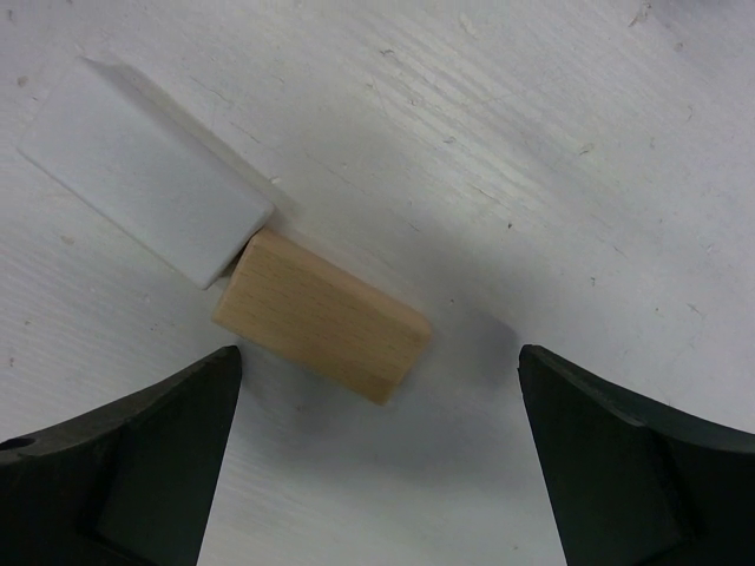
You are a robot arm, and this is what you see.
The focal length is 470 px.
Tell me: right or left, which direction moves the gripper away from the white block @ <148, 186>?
right
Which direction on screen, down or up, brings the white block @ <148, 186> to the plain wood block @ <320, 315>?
down
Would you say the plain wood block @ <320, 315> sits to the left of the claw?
yes
